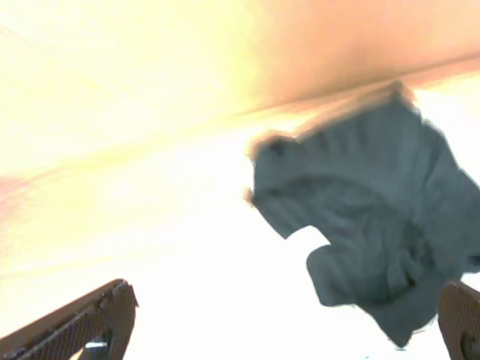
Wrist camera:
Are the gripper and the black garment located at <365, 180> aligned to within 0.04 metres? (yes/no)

no

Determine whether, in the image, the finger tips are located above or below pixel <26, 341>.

above

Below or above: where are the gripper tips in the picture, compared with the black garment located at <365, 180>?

below

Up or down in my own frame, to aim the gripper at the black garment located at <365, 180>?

down

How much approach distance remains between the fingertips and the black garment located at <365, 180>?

188 millimetres

